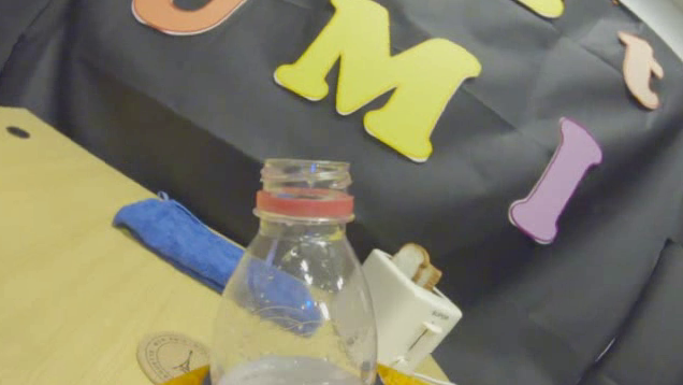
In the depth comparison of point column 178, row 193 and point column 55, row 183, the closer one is point column 55, row 183.
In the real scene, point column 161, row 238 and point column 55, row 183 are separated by 10in, point to point.
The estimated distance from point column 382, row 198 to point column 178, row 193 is 17in.
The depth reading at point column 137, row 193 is 24in.
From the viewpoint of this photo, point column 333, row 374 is 4in away.
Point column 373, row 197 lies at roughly 26in from the camera.
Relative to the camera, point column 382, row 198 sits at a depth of 26in.
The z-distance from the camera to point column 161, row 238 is 17in.
